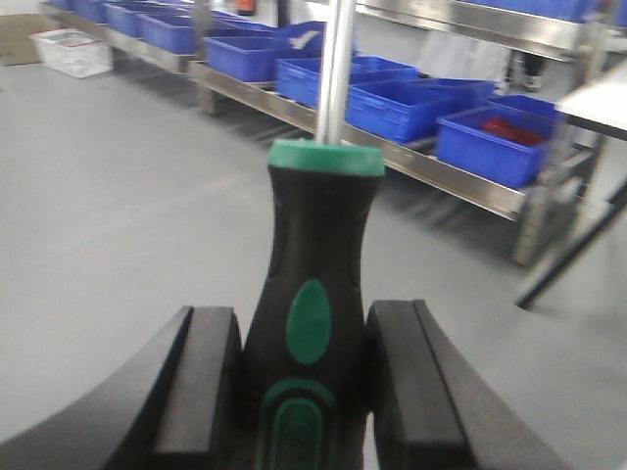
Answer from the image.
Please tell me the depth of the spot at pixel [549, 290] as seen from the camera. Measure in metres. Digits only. 1.771
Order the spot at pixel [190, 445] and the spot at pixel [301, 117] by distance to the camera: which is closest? spot at pixel [190, 445]
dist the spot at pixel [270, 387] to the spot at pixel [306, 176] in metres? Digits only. 0.045
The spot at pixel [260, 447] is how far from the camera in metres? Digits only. 0.102
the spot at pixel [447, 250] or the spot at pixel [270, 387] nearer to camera spot at pixel [270, 387]
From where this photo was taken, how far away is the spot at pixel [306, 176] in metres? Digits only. 0.100
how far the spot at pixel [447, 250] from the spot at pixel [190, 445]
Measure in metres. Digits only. 1.964
